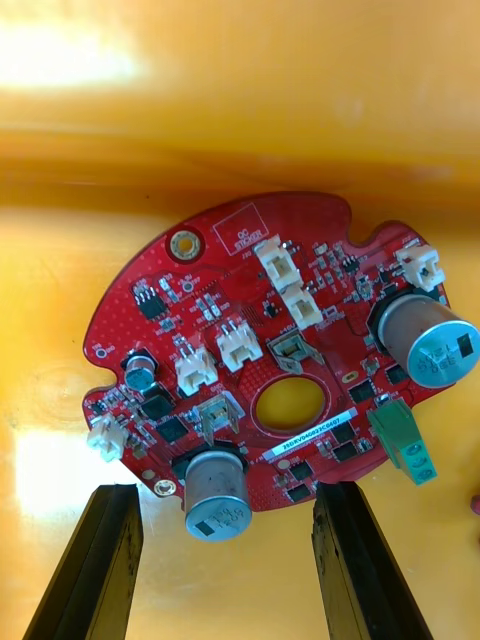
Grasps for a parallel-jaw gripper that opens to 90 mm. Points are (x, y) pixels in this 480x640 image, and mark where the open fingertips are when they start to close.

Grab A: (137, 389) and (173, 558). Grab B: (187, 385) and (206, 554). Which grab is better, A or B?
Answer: B

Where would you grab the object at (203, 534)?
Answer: [[141, 485], [285, 471]]

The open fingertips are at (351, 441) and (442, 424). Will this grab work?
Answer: Yes

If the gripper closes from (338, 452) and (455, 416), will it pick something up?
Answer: Yes

